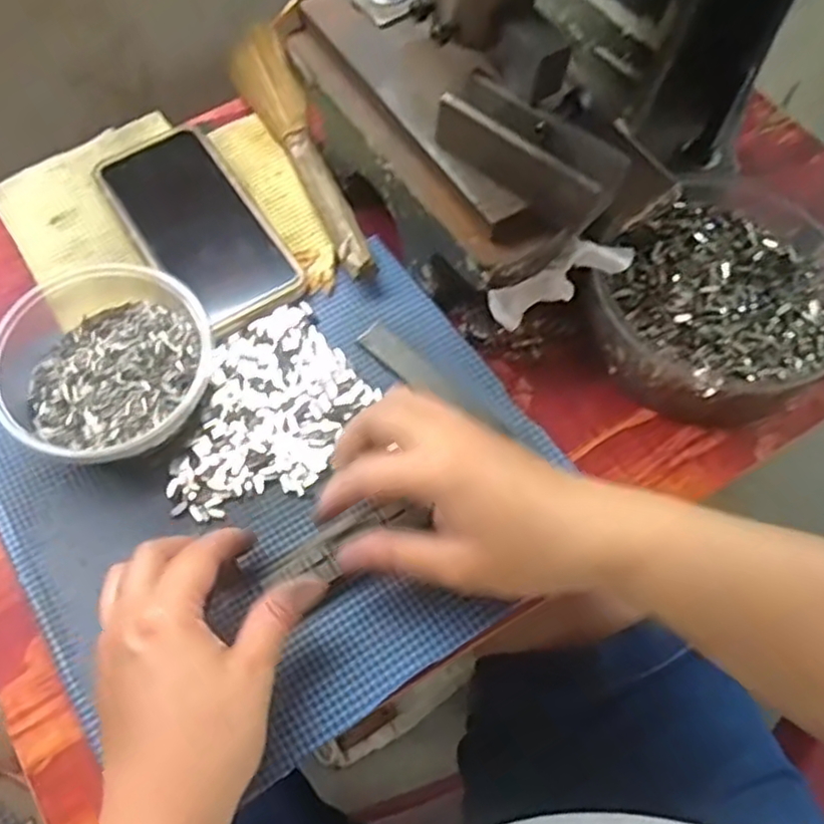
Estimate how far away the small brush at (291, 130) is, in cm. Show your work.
Opposite edges: (245, 35), (356, 278)
True size across the view ≈ 17.1 cm
Size in pixels = √((356 - 245)² + (278 - 35)²) = 267 px
Focal length ≈ 720 px
Distance from the camera = focal length × true size / size in pixels = 720 × 17.1 / 267 = 46.1 cm
